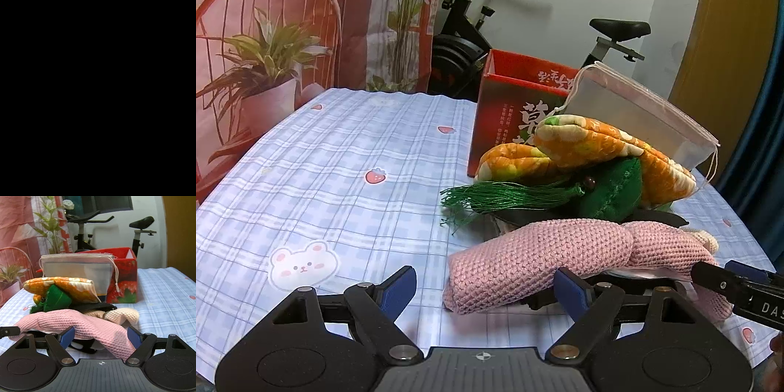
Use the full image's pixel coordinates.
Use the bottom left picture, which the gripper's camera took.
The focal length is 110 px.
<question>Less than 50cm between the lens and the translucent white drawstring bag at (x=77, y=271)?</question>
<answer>yep</answer>
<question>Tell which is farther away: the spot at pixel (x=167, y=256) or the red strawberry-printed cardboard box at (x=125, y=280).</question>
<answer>the spot at pixel (x=167, y=256)</answer>
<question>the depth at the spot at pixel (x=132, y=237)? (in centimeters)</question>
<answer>about 115.9cm</answer>
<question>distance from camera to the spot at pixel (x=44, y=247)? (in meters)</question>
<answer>about 0.790m</answer>
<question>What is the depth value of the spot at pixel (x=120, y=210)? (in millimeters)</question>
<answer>about 1055mm</answer>
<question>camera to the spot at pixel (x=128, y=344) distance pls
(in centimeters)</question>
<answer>about 12.7cm</answer>
